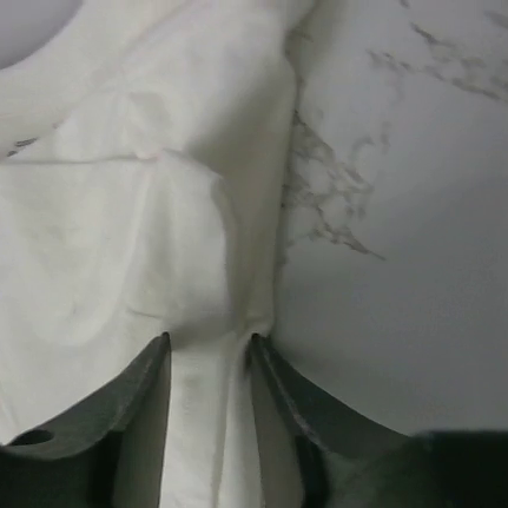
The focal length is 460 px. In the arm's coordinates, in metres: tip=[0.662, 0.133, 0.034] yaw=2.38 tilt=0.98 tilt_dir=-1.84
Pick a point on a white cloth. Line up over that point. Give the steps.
White cloth: pixel (86, 199)
Where the gripper would land: (211, 348)
Gap right in the image ≈ -0.058 m
Gap up in the image ≈ 0.052 m
Image right, in the arm's axes = (cos(yaw), sin(yaw)) = (cos(2.38), sin(2.38)) = (-0.724, 0.690)
Image up, in the arm's axes = (-sin(yaw), cos(yaw)) = (-0.690, -0.724)
Move = gap right × image right + gap up × image up = -0.058 × (-0.724, 0.690) + 0.052 × (-0.690, -0.724) = (0.006, -0.078) m
New position = tip + move = (0.662, 0.133) + (0.006, -0.078) = (0.668, 0.055) m
Distance to move = √(0.006² + (-0.078)²) = 0.078 m
Lined up before moving (within 0.02 m)? 0.078 ≥ 0.02, so no
